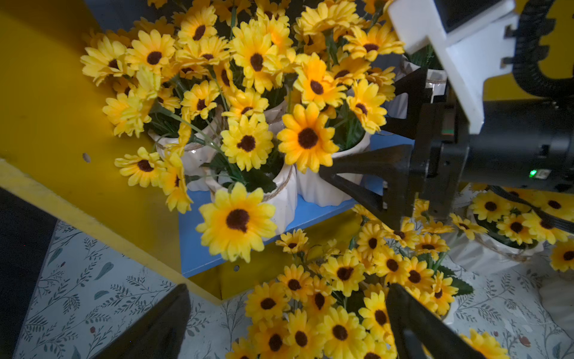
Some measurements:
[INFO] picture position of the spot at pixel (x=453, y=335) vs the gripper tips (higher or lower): lower
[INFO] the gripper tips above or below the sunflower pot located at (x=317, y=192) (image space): below
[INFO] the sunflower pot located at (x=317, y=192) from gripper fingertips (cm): 14
